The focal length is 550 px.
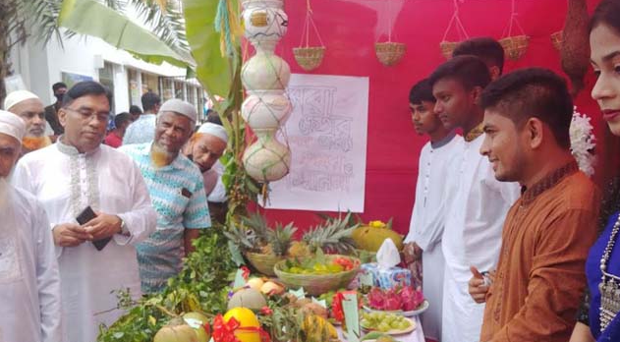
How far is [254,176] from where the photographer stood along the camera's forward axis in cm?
297

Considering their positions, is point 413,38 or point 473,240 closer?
point 473,240

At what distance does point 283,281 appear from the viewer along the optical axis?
277cm

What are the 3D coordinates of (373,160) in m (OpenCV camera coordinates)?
(0.49, -0.08, 4.24)

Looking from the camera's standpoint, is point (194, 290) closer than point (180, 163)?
Yes

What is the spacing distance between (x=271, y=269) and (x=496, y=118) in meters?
1.63

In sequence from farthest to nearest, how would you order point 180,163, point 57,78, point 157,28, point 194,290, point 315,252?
point 57,78 > point 157,28 > point 180,163 > point 315,252 > point 194,290

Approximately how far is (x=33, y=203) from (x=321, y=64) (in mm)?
2267

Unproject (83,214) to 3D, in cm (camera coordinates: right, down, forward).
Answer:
(-123, 24, 300)

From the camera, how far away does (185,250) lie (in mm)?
3815

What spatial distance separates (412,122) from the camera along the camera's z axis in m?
4.15

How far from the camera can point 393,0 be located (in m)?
4.13

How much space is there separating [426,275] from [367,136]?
1230mm

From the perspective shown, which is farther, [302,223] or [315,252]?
[302,223]

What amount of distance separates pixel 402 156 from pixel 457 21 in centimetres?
110

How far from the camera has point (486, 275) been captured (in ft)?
7.18

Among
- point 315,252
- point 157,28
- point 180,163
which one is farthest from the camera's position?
point 157,28

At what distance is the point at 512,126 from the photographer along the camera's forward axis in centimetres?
181

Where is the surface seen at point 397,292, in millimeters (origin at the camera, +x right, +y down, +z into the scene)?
(421, 583, 2626)

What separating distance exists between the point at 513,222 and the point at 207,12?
8.38 feet

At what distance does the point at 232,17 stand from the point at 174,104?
3.66 ft

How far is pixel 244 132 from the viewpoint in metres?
3.73

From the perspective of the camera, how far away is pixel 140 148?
13.0 feet
